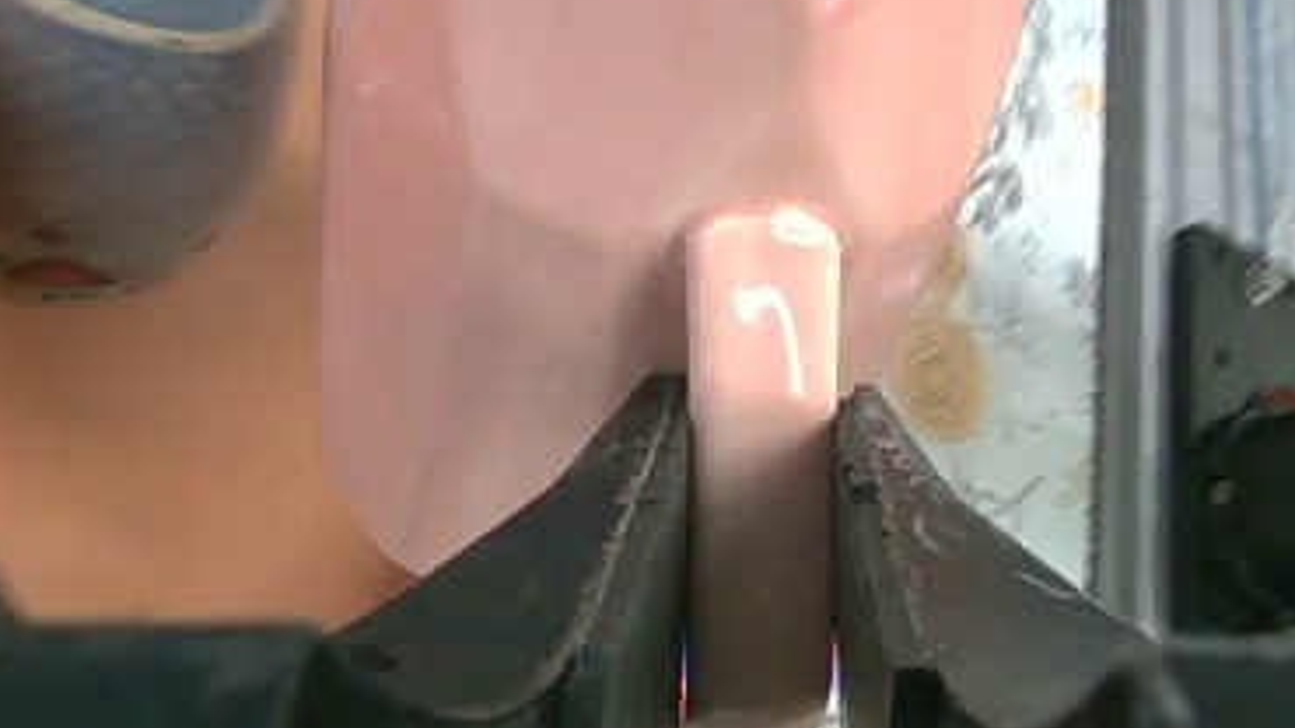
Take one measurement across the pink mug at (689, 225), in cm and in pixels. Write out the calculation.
True size ≈ 6.3 cm
Endpoints: (327, 121), (919, 292)
Apparent size = √((919 - 327)² + (292 - 121)²) = 616 px
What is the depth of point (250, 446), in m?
0.263
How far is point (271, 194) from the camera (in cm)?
28.2
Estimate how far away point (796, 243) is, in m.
0.123
